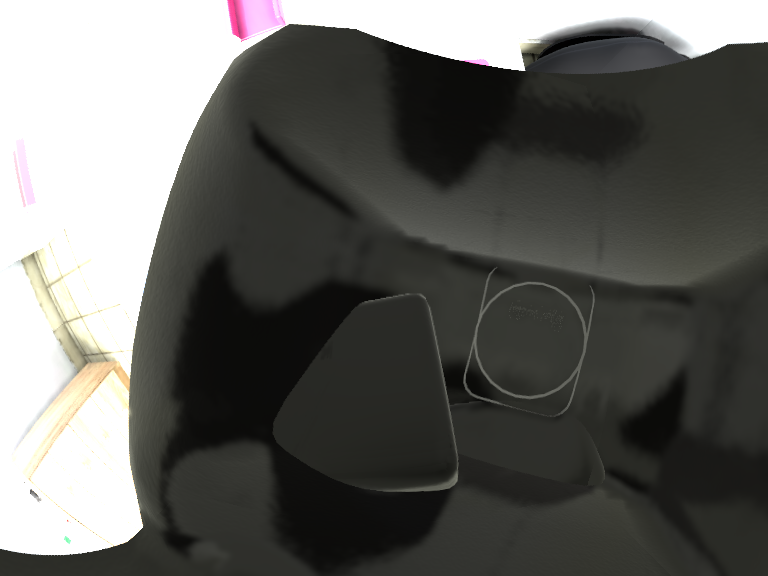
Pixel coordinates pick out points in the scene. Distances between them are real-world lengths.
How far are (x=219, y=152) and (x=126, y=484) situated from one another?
68.62 inches

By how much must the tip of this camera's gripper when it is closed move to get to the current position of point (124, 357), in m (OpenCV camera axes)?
(-1.260, 0.363, 0.882)

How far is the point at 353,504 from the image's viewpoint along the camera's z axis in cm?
2.9

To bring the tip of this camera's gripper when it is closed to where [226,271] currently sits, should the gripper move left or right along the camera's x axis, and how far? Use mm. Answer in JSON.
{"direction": "left", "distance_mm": 16}

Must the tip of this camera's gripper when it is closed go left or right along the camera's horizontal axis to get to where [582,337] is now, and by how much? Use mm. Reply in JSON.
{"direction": "right", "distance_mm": 43}

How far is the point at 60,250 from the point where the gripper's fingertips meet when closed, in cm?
162.8

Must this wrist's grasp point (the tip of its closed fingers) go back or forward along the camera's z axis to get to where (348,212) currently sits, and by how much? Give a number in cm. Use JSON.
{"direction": "back", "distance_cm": 10.8}

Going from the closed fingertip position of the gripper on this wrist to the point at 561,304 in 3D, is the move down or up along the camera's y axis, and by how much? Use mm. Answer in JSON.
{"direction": "down", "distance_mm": 29}

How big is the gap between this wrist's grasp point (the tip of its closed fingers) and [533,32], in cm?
64.6

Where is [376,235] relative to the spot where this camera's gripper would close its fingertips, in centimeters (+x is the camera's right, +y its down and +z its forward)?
(0.1, 1.5, -9.9)

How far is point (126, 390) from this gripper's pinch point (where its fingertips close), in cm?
165.0

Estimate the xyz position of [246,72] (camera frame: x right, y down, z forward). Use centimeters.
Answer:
(-1.0, -1.6, 1.7)

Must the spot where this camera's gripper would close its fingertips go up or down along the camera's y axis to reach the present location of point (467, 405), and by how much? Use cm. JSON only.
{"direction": "down", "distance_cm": 5.1}

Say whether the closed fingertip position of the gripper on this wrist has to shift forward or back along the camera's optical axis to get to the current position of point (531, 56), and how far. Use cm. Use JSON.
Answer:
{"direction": "forward", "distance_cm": 38.0}

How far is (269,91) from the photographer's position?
0.067 feet

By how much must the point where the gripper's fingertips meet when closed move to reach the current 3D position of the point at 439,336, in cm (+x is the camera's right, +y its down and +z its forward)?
(1.4, 3.6, -9.2)

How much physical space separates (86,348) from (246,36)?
1894mm

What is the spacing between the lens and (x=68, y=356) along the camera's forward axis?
0.966 metres

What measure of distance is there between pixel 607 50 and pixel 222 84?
0.601m

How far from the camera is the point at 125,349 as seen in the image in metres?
1.012
